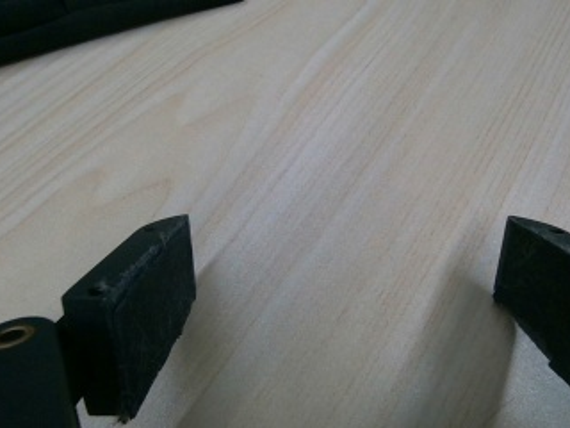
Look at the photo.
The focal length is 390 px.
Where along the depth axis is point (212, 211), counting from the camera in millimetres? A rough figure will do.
Around 118 mm
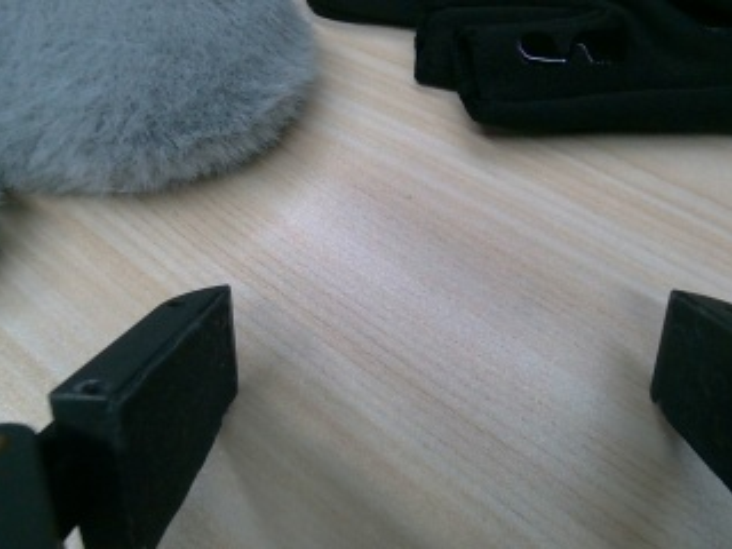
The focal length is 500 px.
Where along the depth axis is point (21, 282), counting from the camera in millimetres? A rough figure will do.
Around 119 mm
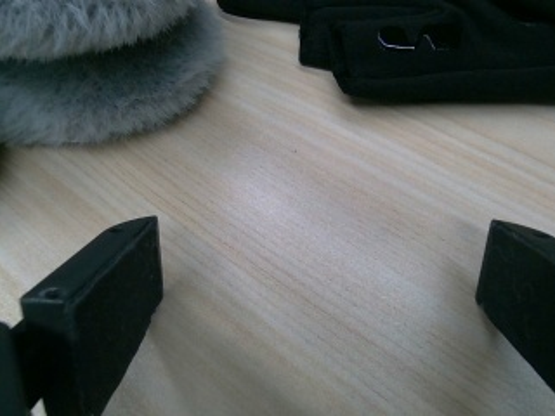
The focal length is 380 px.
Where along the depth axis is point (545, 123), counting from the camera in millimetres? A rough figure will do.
Around 127 mm
